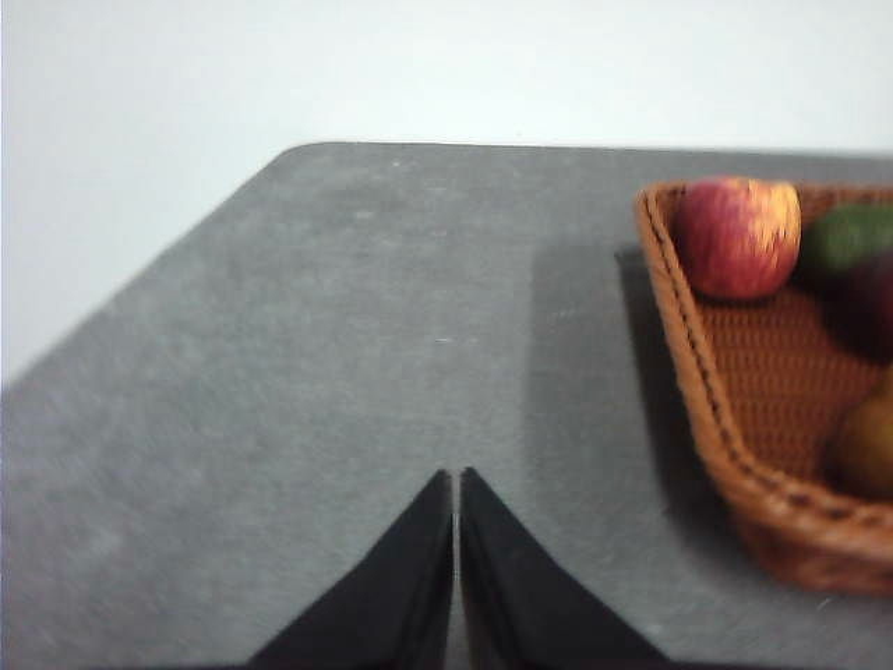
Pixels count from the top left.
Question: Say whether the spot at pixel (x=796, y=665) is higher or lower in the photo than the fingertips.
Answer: Lower.

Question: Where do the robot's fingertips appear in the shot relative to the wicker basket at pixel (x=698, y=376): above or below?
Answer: Below.

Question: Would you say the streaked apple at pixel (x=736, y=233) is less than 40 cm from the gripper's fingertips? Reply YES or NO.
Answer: YES.

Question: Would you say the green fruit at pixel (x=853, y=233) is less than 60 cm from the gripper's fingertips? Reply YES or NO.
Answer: YES.

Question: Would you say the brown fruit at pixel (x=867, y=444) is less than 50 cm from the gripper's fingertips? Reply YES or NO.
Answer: YES.

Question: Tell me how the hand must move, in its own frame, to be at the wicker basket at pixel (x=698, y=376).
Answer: 9.2 cm right, 3.0 cm down, 12.0 cm forward.

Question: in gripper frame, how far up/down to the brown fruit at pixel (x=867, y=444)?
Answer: 5.5 cm down.

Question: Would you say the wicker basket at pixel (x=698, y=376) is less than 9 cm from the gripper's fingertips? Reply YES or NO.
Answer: NO.

